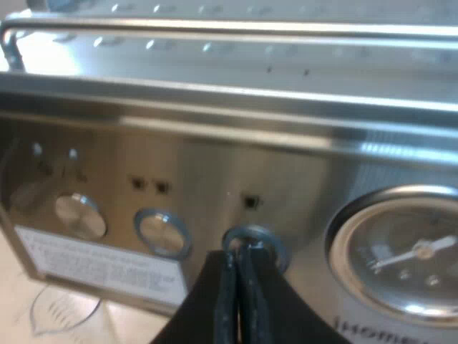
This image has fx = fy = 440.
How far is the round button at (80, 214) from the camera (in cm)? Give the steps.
Actual size ≈ 1.8 cm
Edges: (64, 195), (99, 237)
Apparent size = √((99 - 64)² + (237 - 195)²) = 55 px
Distance from the camera = focal length · actual size / apparent size = 440 · 1.8 / 55 = 14.4 cm
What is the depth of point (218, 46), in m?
0.12
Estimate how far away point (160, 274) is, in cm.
14.8
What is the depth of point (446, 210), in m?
0.10
